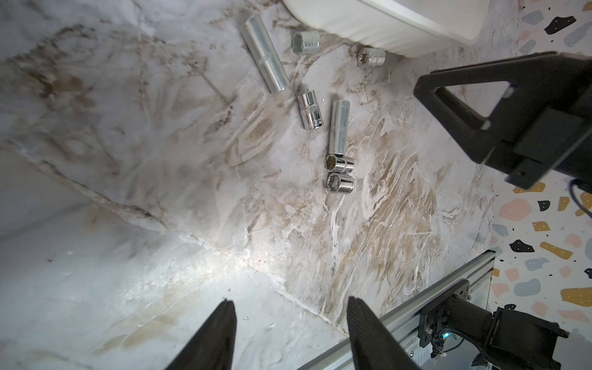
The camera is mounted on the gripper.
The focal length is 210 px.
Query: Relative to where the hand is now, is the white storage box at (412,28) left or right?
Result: Right
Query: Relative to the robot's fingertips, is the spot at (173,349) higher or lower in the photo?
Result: Lower
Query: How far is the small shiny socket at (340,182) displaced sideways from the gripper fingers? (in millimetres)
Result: Right by 46 mm
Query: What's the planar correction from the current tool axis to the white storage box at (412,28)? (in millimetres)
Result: Right by 93 mm, up by 121 mm
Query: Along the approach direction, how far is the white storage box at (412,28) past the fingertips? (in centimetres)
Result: Approximately 13.5 cm
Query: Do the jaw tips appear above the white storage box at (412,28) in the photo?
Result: No
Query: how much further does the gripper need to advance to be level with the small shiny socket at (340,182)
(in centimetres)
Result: Approximately 12.1 cm
